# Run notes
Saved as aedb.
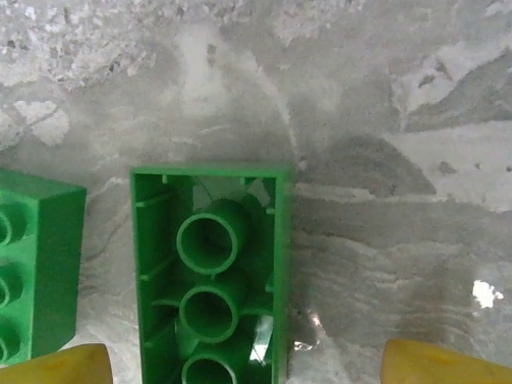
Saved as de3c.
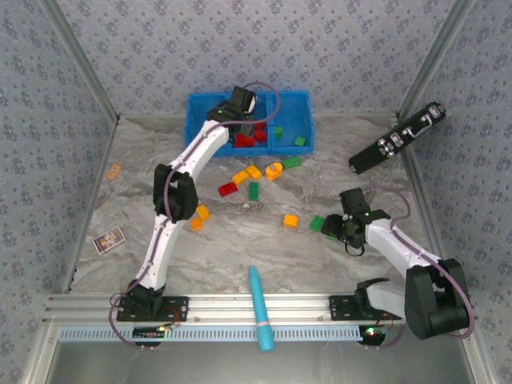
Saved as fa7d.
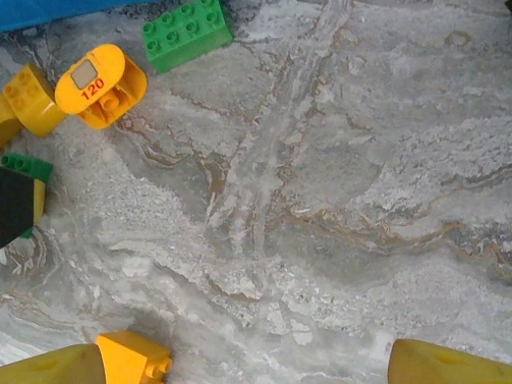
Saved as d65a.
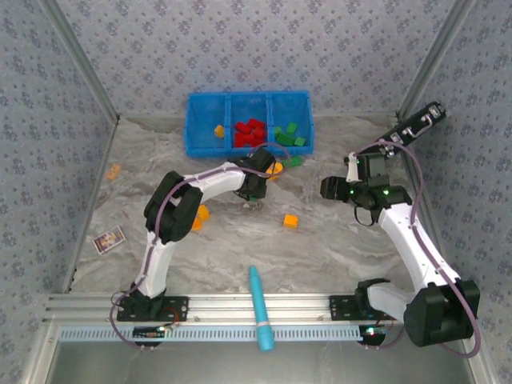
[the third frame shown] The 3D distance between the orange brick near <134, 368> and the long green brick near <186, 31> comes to 229 millimetres.
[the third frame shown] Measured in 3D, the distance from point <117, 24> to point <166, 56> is 75 millimetres.
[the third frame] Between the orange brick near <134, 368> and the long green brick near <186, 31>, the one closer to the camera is the orange brick.
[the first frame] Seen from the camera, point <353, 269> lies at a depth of 99 millimetres.
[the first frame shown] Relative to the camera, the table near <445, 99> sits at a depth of 89 millimetres.
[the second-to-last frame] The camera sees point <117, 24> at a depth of 337 millimetres.
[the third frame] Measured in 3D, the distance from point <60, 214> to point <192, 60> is 159 millimetres.
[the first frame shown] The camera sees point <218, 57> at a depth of 97 millimetres.
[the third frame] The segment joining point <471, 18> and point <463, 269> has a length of 157 millimetres.
